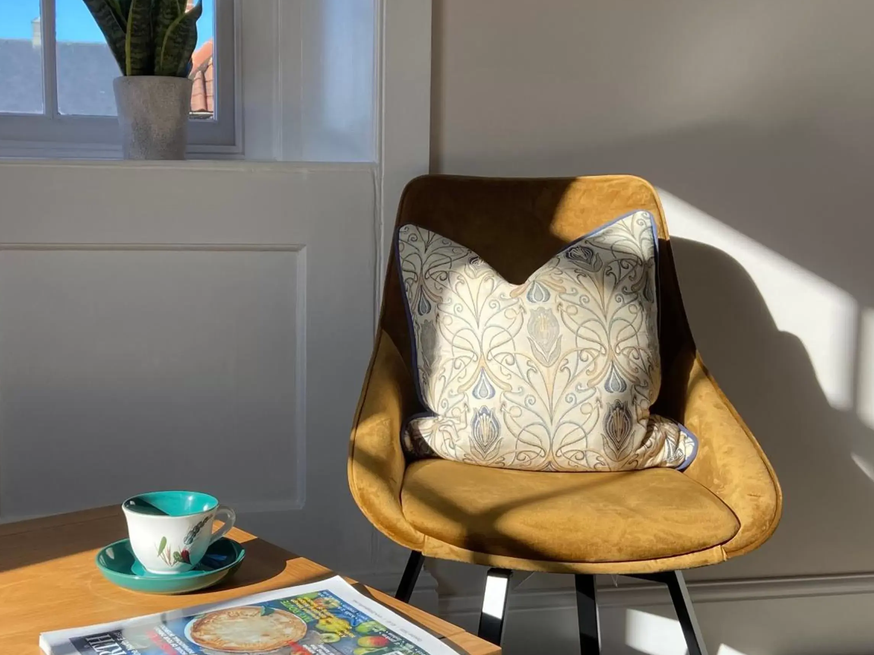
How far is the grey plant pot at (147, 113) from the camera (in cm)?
176.1
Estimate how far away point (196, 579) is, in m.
0.950
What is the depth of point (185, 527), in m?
0.933
